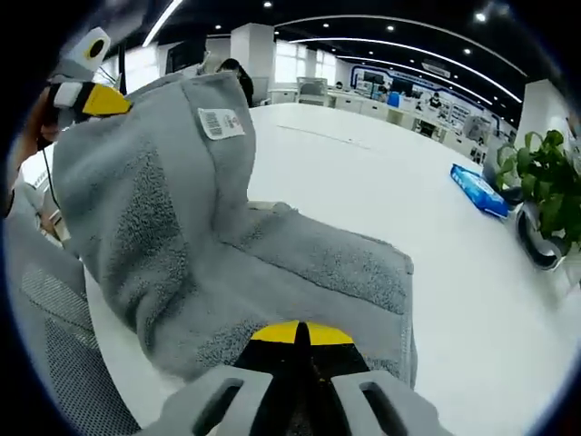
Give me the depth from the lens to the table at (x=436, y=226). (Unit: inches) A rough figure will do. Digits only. 8
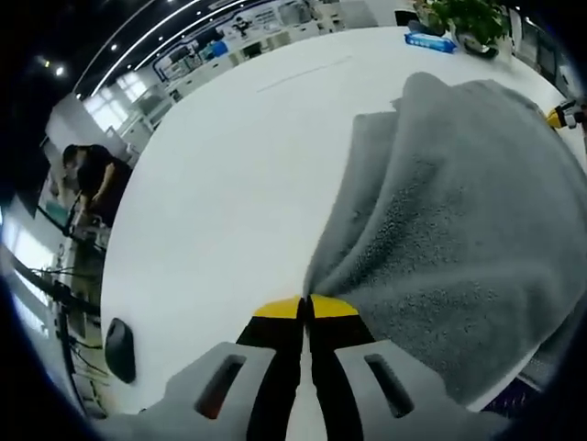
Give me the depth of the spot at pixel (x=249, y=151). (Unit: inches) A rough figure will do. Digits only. 9
